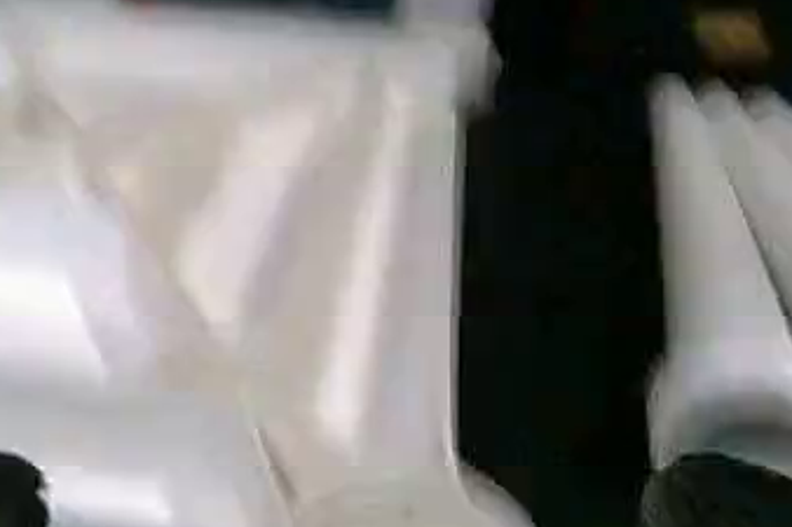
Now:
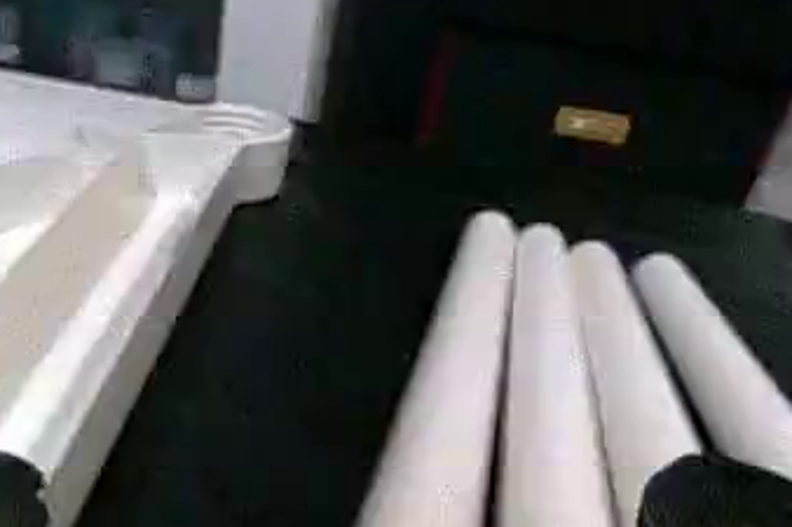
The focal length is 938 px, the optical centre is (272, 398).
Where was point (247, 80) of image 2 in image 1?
[426, 17]
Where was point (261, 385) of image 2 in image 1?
[529, 202]
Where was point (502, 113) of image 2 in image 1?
[646, 25]
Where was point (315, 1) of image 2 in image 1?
out of view
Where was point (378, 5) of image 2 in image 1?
out of view
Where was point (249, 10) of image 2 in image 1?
out of view
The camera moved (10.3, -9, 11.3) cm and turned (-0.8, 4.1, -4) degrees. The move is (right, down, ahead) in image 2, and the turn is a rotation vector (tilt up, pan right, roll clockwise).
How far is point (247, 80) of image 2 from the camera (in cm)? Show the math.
Match in image 1: (426, 17)
Lens distortion: small
With the camera's turn undone = (426, 17) rotated by (0.8, -4.1, 4) degrees = (385, 15)
Parallax in x = 385 − 247 = 138 px
Pixels from centre = 385 − 272 = 113 px
Depth = (focal length × move right − pixels from centre × move ahead) ÷ parallax = (938 × 10.3 − 113 × 11.3) ÷ 138 = (9661.4 − 1276.9) ÷ 138 = 8384.5 ÷ 138 = 60.8 cm
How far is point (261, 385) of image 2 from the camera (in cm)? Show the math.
Match in image 1: (529, 202)
Lens distortion: small
With the camera's turn undone = (529, 202) rotated by (0.8, -4.1, 4) degrees = (472, 208)
Parallax in x = 472 − 261 = 211 px
Pixels from centre = 472 − 272 = 200 px
Depth = (focal length × move right − pixels from centre × move ahead) ÷ parallax = (938 × 10.3 − 200 × 11.3) ÷ 211 = (9661.4 − 2260) ÷ 211 = 7401.4 ÷ 211 = 35.1 cm
